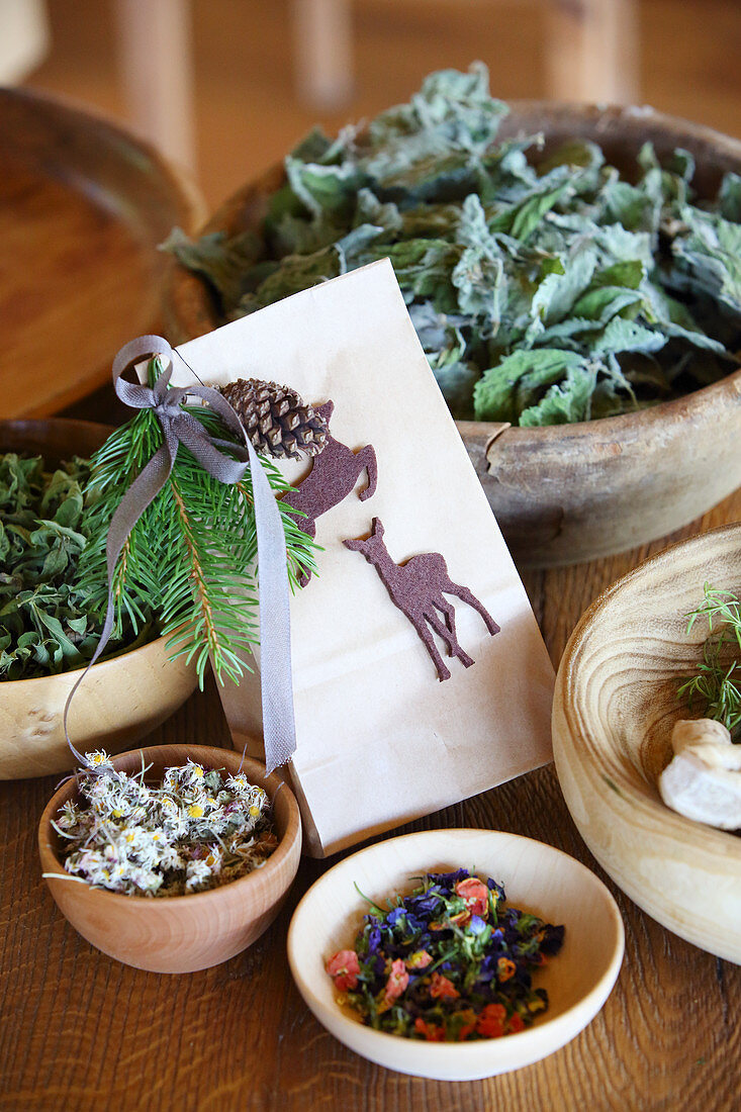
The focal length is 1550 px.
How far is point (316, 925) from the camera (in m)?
0.519
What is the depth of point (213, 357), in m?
0.573
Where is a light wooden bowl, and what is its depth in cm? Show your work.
Position in the image: (522, 887)
Edge pixels: (288, 943), (622, 943)
Apparent span = 622 - 288 = 334 px
Physical span: about 11.1 cm
Depth = focal length * physical span / apparent span = 1550 * 11.1 / 334 = 51.5 cm
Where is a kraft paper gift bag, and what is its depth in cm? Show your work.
Position in the image: (368, 585)
Edge pixels: (333, 282), (431, 808)
Apparent span = sqrt((431 - 333)^2 + (808 - 282)^2) = 535 px
Physical span: about 20.1 cm
Depth = focal length * physical span / apparent span = 1550 * 20.1 / 535 = 58.2 cm
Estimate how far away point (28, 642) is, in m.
0.570
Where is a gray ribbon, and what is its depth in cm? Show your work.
Position in the image: (264, 526)
Edge pixels: (144, 336), (287, 759)
Apparent span = sqrt((287 - 144)^2 + (759 - 336)^2) = 447 px
Physical span: about 15.9 cm
Depth = focal length * physical span / apparent span = 1550 * 15.9 / 447 = 55.1 cm
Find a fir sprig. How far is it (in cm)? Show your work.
Position in the image: (185, 546)
Edge pixels: (150, 366), (241, 673)
Apparent span = sqrt((241 - 150)^2 + (673 - 366)^2) = 320 px
Physical span: about 11.6 cm
Depth = focal length * physical span / apparent span = 1550 * 11.6 / 320 = 56.2 cm
